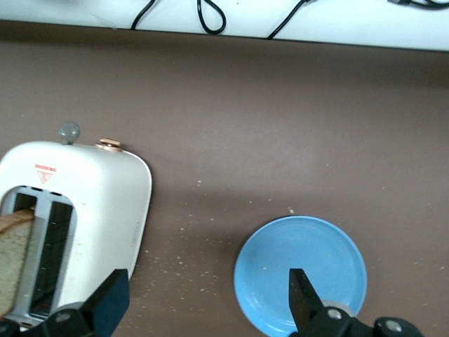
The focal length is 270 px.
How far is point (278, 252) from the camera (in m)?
0.432
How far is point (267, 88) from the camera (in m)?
0.437
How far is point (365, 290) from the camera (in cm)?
40.8
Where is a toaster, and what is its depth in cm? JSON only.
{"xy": [88, 193], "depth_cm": 28.8}
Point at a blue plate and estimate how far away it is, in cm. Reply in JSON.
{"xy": [306, 242], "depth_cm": 42.9}
